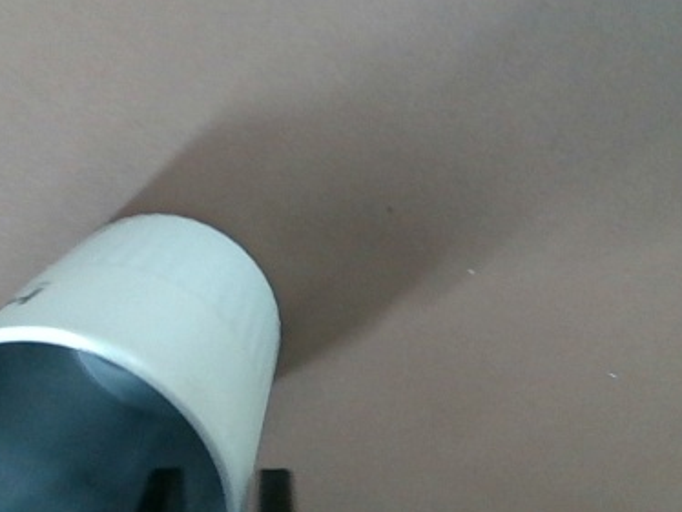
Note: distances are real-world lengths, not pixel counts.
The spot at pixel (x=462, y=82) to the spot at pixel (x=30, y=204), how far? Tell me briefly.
Estimated: 13.8 cm.
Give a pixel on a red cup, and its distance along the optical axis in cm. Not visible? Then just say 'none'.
none
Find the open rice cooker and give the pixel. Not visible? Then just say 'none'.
none
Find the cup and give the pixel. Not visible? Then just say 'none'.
(x=172, y=319)
